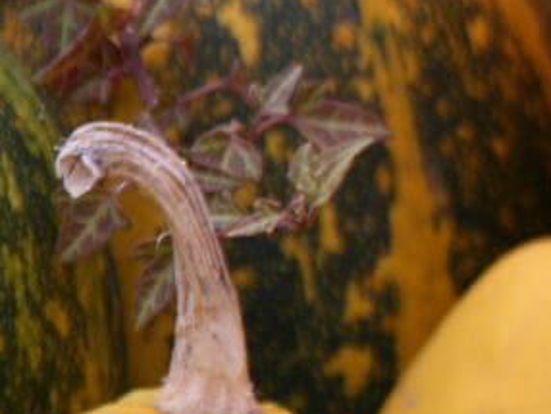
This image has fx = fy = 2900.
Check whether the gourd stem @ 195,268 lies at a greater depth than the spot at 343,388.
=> Nope
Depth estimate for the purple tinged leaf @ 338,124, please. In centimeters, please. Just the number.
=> 64.9
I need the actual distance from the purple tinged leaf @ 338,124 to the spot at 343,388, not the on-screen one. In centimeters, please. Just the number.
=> 8.5
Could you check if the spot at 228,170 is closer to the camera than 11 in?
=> Nope
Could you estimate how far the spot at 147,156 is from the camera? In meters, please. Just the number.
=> 0.585
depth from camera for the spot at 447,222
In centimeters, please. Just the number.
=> 72.5
